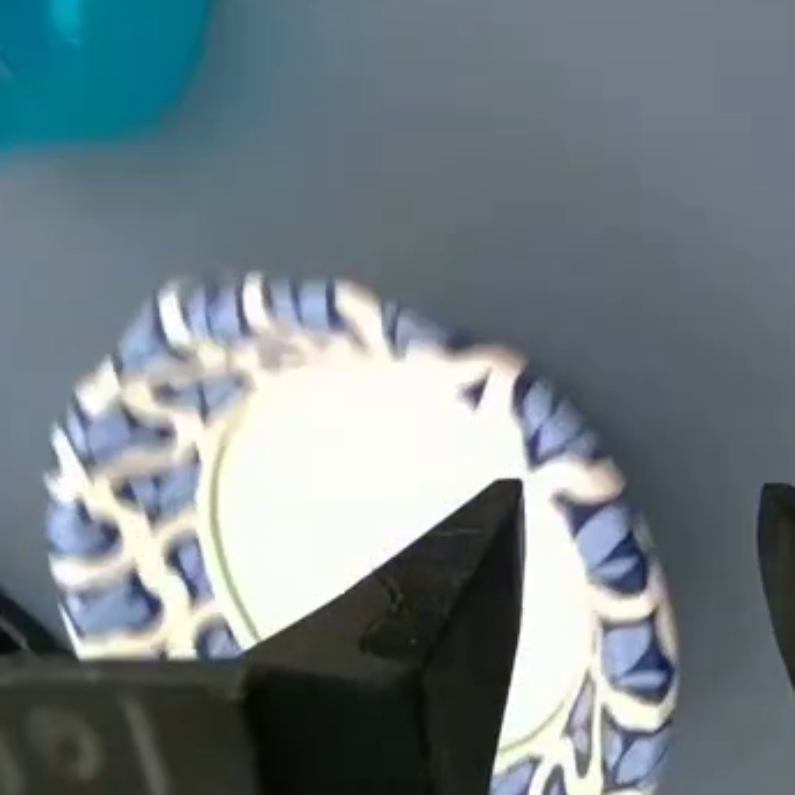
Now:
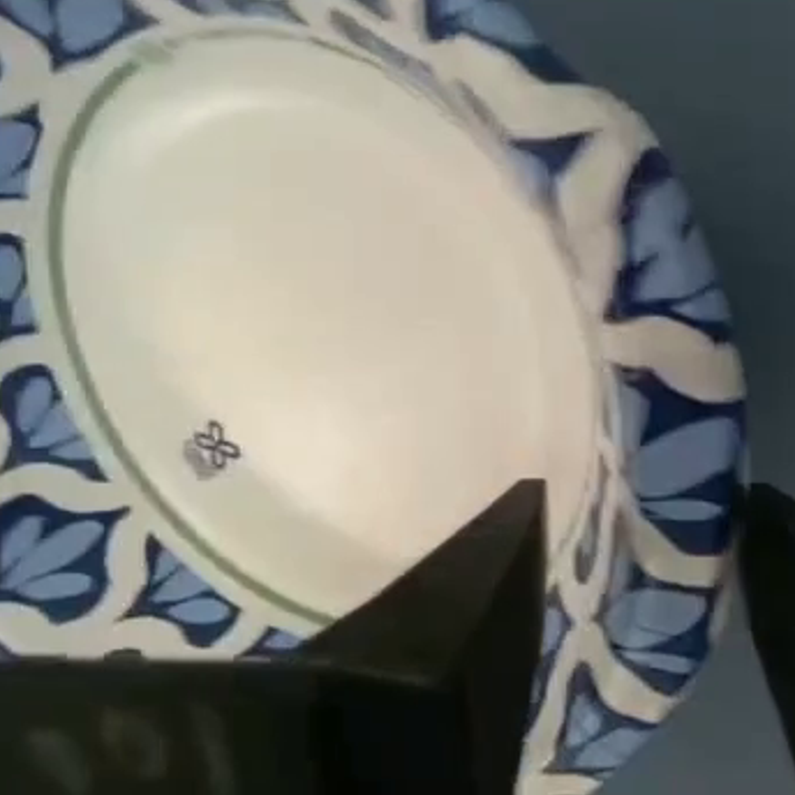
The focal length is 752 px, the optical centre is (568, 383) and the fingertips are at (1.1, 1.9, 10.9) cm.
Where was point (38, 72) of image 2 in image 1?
[197, 431]
